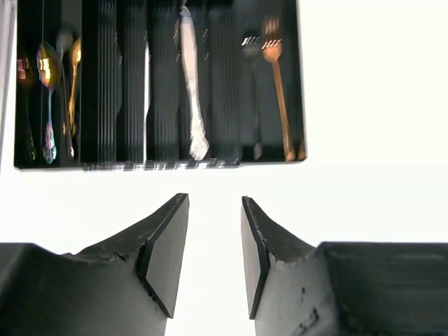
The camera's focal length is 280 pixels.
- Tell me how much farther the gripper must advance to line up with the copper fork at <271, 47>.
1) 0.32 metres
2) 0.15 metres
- 1) 0.32 metres
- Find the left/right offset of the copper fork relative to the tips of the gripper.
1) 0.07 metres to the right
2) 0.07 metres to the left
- 1) 0.07 metres to the right
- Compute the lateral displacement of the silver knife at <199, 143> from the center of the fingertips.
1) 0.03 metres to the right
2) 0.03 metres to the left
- 2) 0.03 metres to the left
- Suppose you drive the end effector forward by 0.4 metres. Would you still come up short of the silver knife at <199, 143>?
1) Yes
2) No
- 2) No
